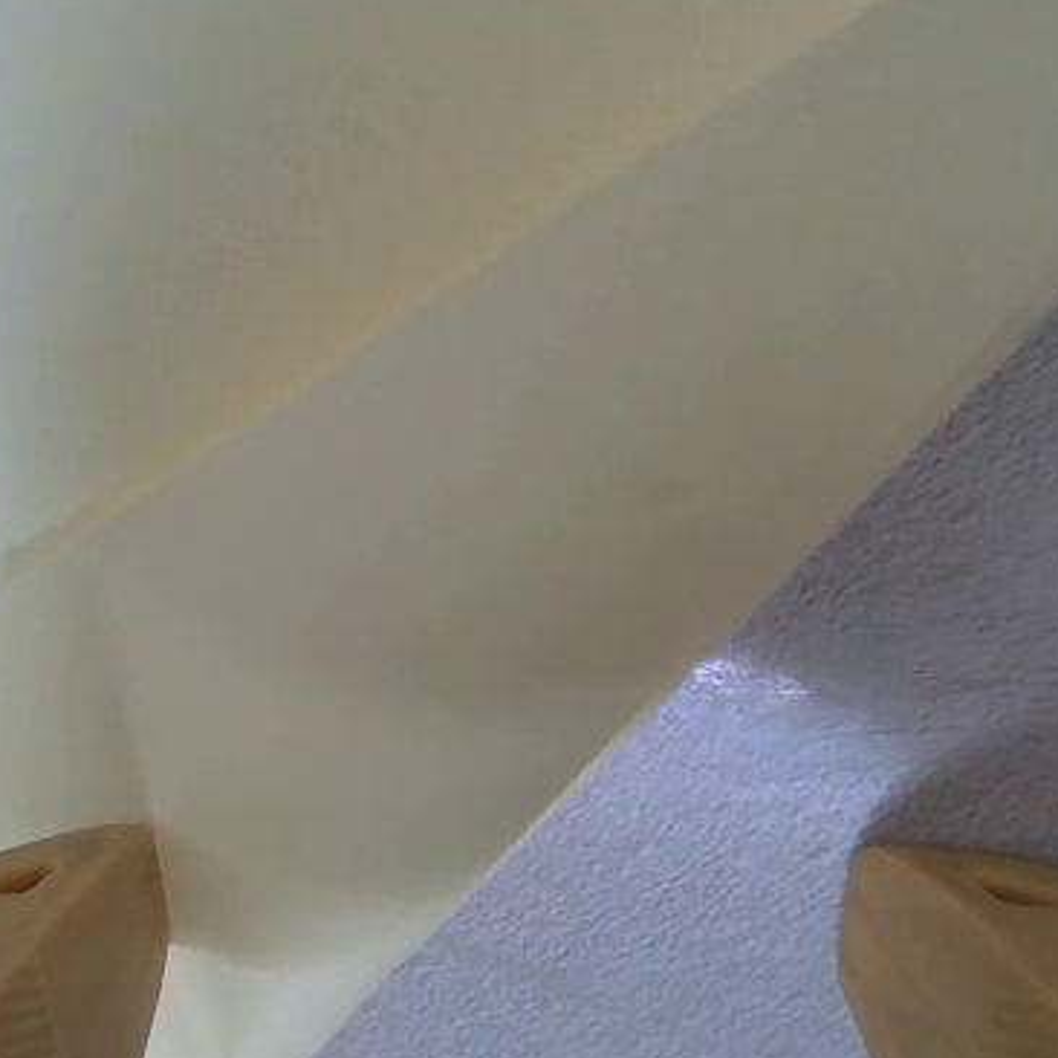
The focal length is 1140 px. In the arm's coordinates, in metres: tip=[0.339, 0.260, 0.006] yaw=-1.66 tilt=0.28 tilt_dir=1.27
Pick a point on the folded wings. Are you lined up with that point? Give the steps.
Folded wings: pixel (466, 302)
Going straight down, the gripper lands at: (533, 848)
Error right in the picture ~ -0.004 m
Error up in the picture ~ 0.048 m
Picture right, in the arm's axes = (cos(yaw), sin(yaw)) = (cos(-1.66), sin(-1.66)) = (-0.089, -0.996)
Picture up, in the arm's axes = (-sin(yaw), cos(yaw)) = (0.996, -0.089)
Move = error right * picture right + error up * picture up = -0.004 * (-0.089, -0.996) + 0.048 * (0.996, -0.089) = (0.048, 0.000) m
Goal = tip + move = (0.339, 0.260) + (0.048, 0.000) = (0.387, 0.260) m
Length of the move = sqrt(0.048**2 + 0.000**2) = 0.048 m
Lined up (within 0.02 m)? 0.048 >= 0.02, so no
